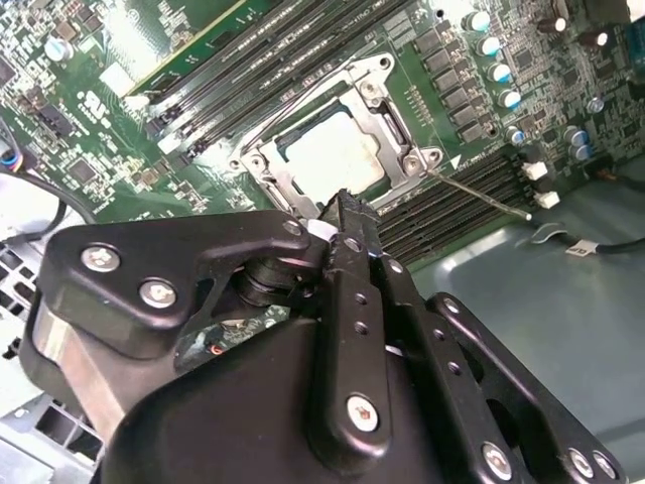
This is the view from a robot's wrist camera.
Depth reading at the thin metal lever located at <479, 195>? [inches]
8.8 inches

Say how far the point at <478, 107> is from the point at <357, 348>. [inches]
6.8 inches

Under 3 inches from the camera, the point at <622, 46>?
no

